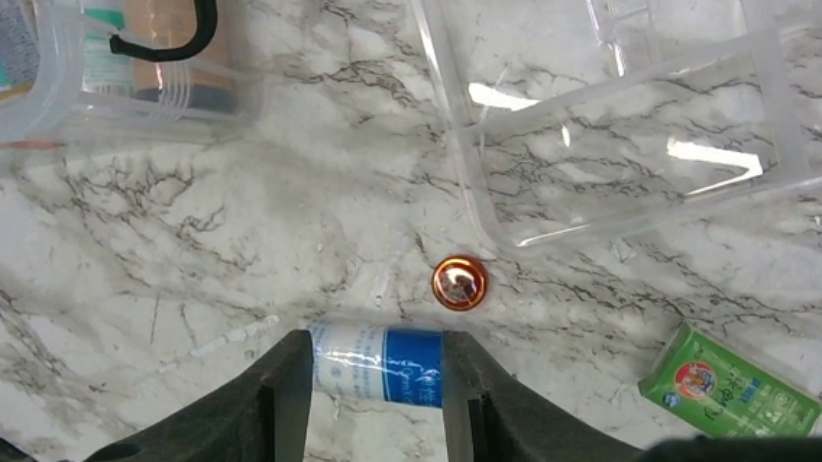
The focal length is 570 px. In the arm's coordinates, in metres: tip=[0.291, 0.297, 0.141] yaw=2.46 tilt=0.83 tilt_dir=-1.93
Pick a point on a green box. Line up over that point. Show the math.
Green box: pixel (706, 384)
Going straight down, the gripper lands at: (467, 283)
Gap right in the image ≈ 0.099 m
Gap up in the image ≈ -0.034 m
Image right, in the arm's axes = (cos(yaw), sin(yaw)) = (cos(2.46), sin(2.46)) = (-0.777, 0.630)
Image up, in the arm's axes = (-sin(yaw), cos(yaw)) = (-0.630, -0.777)
Move = gap right × image right + gap up × image up = 0.099 × (-0.777, 0.630) + (-0.034) × (-0.630, -0.777) = (-0.056, 0.089) m
Target = tip + move = (0.291, 0.297) + (-0.056, 0.089) = (0.235, 0.386) m
Length of the move = √((-0.056)² + 0.089²) = 0.105 m
Lined up before the move (within 0.02 m)? 0.105 ≥ 0.02, so no
